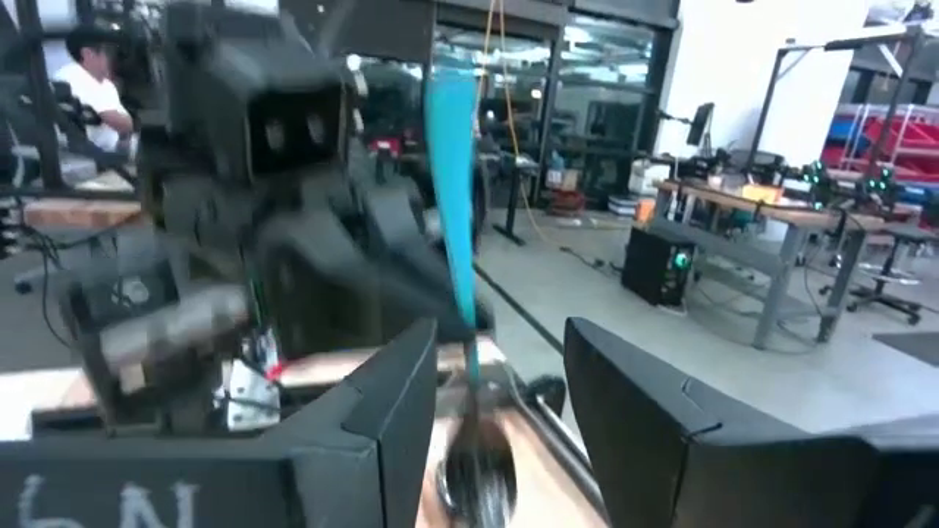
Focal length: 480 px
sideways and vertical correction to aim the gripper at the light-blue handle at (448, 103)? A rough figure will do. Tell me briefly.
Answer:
1 inch left and 2 inches up, then it's aligned.
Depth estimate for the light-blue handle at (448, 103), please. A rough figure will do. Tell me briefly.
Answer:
Somewhere near 5 inches.
